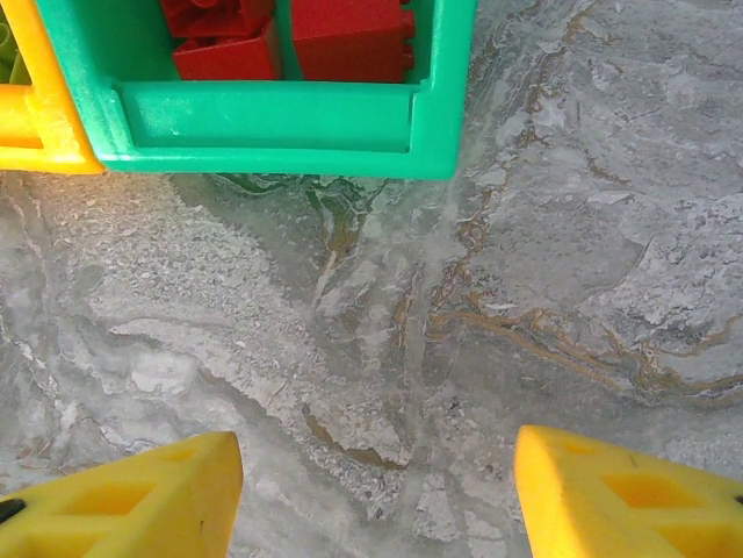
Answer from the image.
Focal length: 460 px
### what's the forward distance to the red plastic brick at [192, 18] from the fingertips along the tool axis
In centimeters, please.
13.1 cm

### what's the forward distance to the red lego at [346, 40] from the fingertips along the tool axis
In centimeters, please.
10.9 cm

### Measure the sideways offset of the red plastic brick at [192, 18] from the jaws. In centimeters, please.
7.1 cm left

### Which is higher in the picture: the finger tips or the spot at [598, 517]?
the finger tips

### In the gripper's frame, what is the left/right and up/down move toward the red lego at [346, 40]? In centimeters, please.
1.0 cm left and 8.0 cm up

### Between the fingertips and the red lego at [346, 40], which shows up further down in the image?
the fingertips

